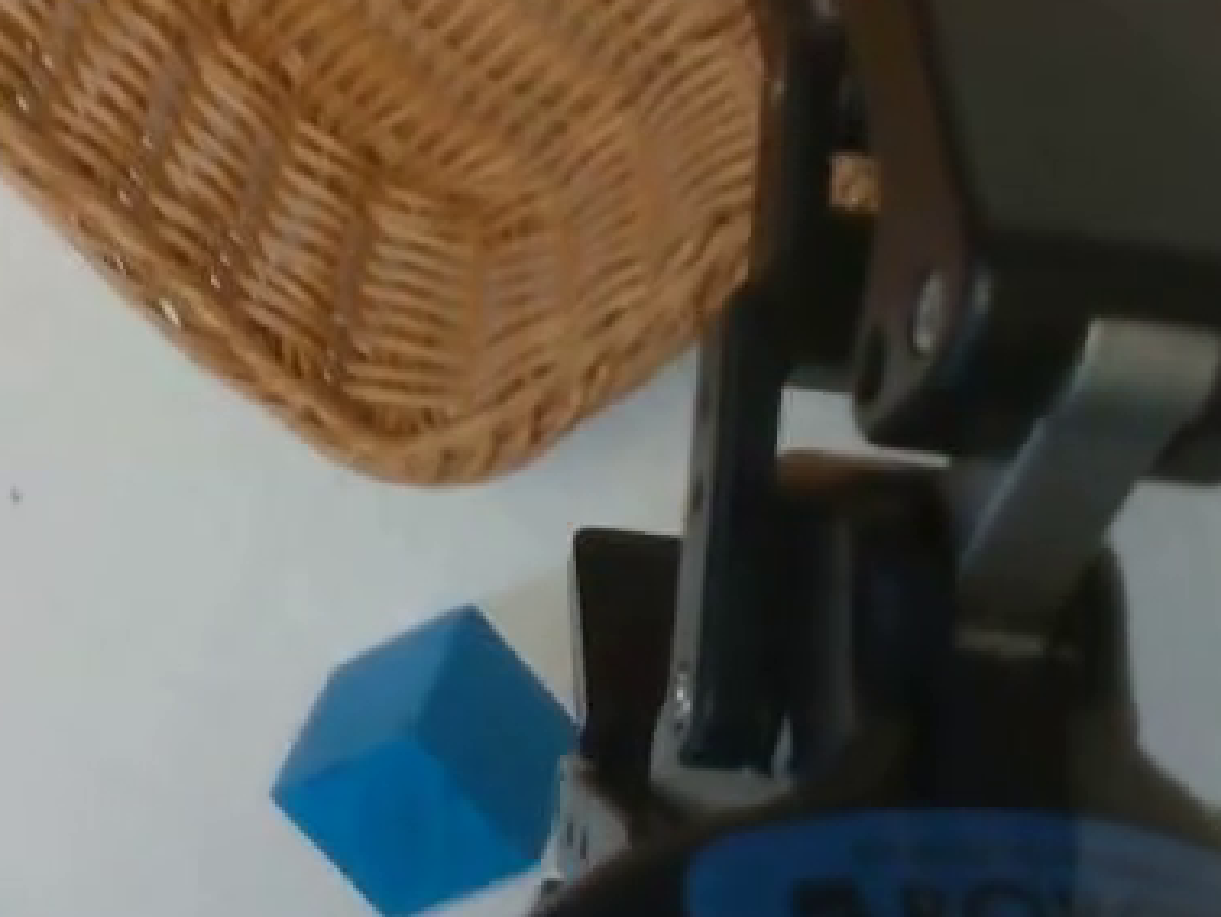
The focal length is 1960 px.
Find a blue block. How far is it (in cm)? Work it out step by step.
Position in the image: (416, 779)
Opposite edges: (329, 857), (535, 680)
Size in pixels = sqrt((535 - 329)^2 + (857 - 680)^2) = 272 px
Actual size ≈ 6.8 cm
Depth = focal length * actual size / size in pixels = 1960 * 6.8 / 272 = 49.0 cm
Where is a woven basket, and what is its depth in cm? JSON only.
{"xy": [341, 17], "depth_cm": 39.1}
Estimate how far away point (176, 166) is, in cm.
39.0
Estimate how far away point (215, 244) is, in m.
0.39
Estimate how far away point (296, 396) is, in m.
0.39
